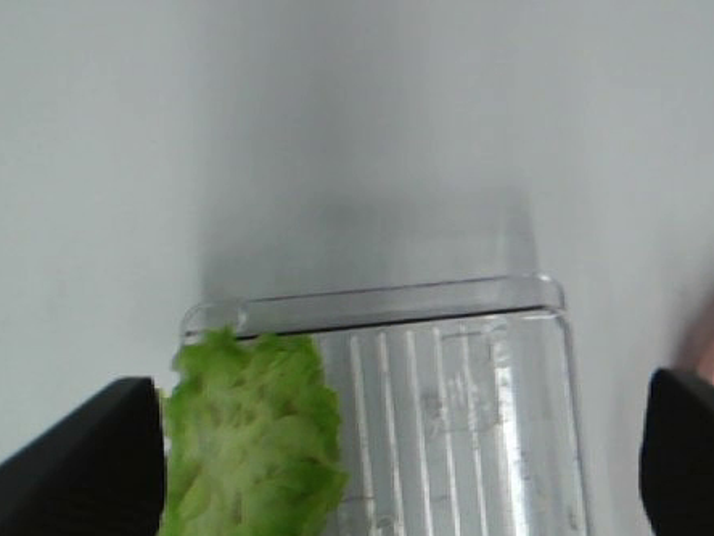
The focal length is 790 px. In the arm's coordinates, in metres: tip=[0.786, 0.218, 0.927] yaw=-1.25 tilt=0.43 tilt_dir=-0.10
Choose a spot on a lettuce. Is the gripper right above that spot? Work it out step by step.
Lettuce: pixel (246, 474)
Spot straight below the gripper: (298, 313)
Error right in the picture ≈ -0.019 m
Error up in the picture ≈ -0.055 m
Picture right, in the arm's axes = (cos(yaw), sin(yaw)) = (cos(-1.25), sin(-1.25)) = (0.315, -0.949)
Picture up, in the arm's axes = (-sin(yaw), cos(yaw)) = (0.949, 0.315)
Move = error right × picture right + error up × picture up = -0.019 × (0.315, -0.949) + (-0.055) × (0.949, 0.315) = (-0.058, 0.001) m
Target = tip + move = (0.786, 0.218) + (-0.058, 0.001) = (0.728, 0.219) m
Length of the move = √((-0.058)² + 0.001²) = 0.058 m
Lined up (within 0.02 m)? 0.058 ≥ 0.02, so no
